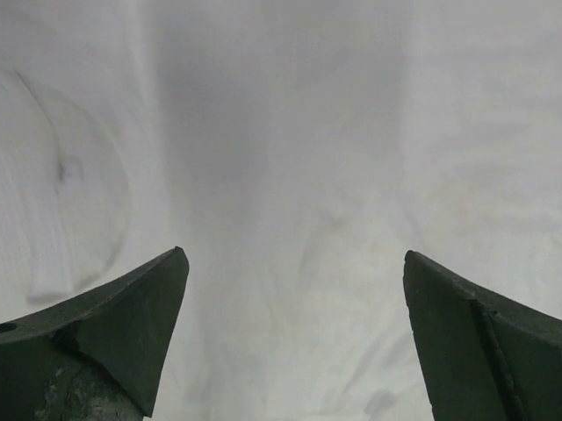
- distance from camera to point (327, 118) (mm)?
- The camera sees point (327, 118) at a depth of 243 mm.
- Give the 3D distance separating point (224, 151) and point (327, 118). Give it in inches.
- A string stretched from point (224, 151) to point (327, 118) would measure 3 in.
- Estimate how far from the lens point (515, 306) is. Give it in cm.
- Seen from the camera, point (515, 306) lies at a depth of 9 cm.
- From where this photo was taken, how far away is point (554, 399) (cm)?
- The depth of point (554, 399) is 6 cm.
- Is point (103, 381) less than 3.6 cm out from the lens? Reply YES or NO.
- NO
